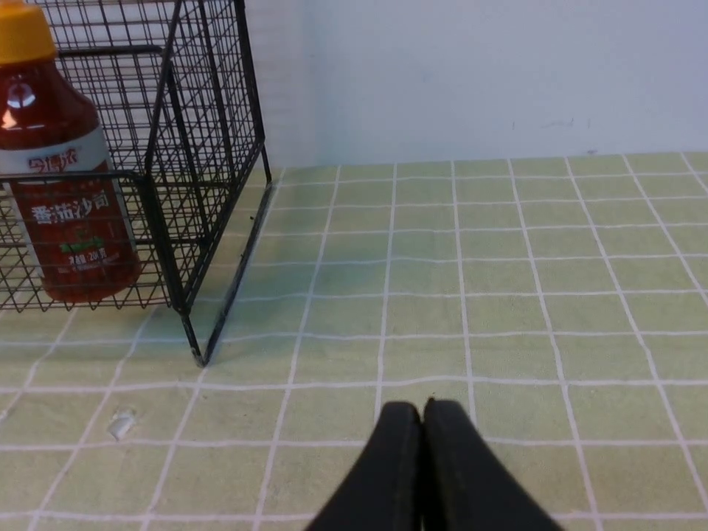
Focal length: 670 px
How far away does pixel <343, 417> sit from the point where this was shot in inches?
13.4
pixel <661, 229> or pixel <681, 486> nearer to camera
pixel <681, 486>
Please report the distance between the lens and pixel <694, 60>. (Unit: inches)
21.5
